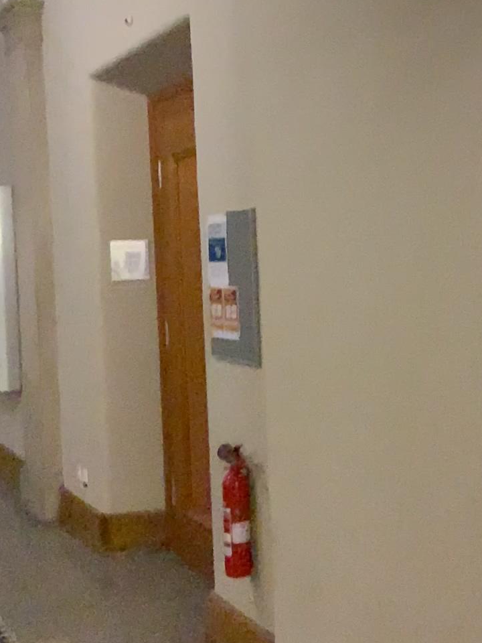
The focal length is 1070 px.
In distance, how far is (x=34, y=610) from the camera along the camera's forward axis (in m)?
4.93

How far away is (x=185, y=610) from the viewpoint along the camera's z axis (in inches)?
191

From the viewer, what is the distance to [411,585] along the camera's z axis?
2944 mm

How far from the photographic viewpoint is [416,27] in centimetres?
272

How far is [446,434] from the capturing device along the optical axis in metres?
2.74

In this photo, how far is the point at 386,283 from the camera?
9.70ft

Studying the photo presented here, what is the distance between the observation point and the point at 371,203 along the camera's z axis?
2995mm

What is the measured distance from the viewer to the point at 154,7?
493 centimetres

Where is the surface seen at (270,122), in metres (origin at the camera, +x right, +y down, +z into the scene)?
(0.10, -0.67, 3.59)

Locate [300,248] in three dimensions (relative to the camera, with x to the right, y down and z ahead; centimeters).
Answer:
(19, -23, 342)

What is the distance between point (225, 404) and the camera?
4.22m
